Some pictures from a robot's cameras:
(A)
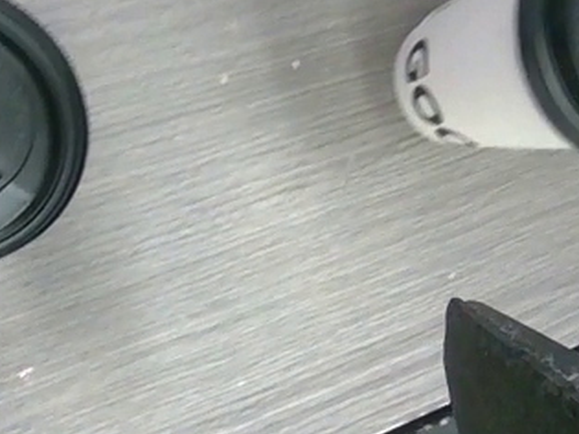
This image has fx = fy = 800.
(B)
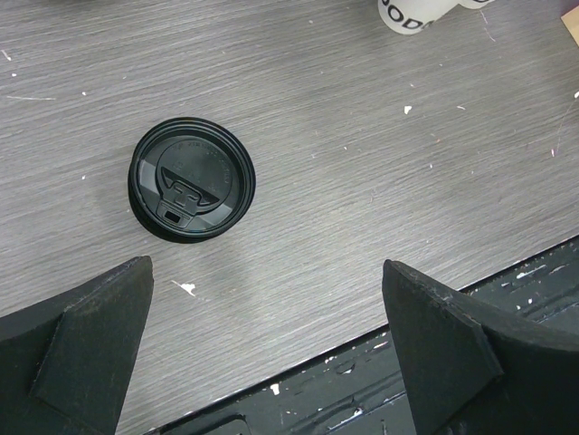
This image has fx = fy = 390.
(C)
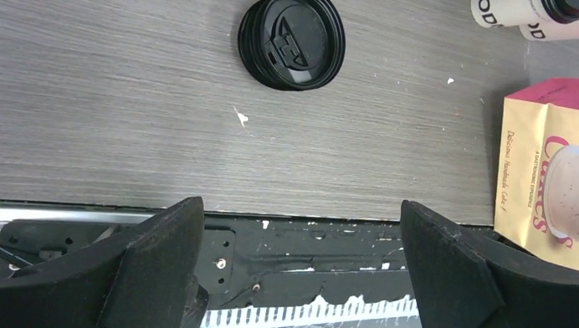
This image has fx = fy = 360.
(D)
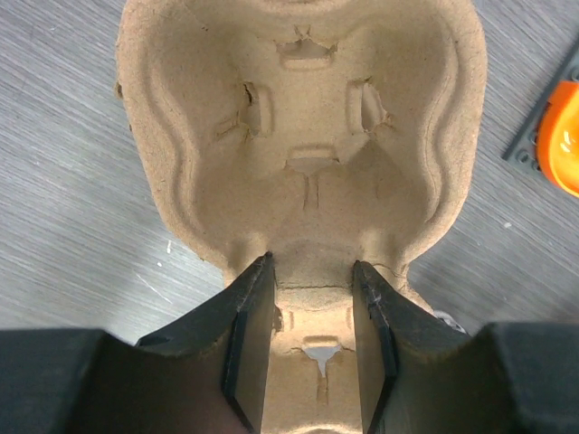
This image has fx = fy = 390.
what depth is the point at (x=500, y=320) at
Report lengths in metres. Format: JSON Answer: {"answer_m": 0.354}
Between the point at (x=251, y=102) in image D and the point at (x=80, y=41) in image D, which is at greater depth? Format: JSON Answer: {"answer": "point at (x=80, y=41) in image D"}
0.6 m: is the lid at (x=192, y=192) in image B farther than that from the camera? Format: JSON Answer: {"answer": false}
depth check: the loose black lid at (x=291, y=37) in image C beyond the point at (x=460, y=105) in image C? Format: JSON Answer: {"answer": false}
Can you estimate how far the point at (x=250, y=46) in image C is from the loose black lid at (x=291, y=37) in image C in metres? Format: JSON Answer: {"answer_m": 0.039}
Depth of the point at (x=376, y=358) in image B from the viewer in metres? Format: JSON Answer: {"answer_m": 0.372}
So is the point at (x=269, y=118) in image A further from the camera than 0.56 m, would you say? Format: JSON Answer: {"answer": false}
